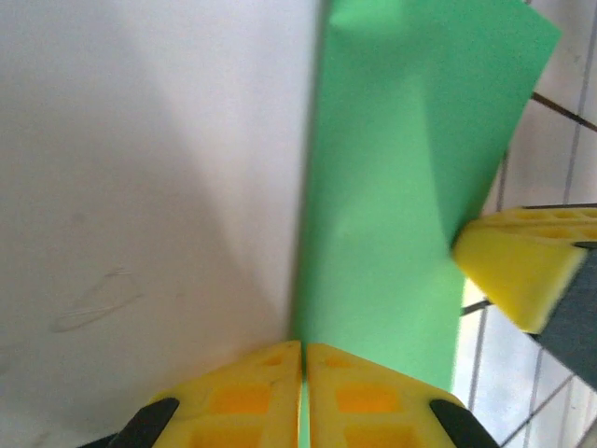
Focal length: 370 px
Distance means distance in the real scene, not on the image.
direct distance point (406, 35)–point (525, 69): 8.3 cm.
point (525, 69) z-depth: 15.4 cm.
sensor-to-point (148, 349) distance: 7.4 cm.
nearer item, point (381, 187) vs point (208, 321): Point (208, 321).
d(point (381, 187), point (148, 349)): 7.5 cm.
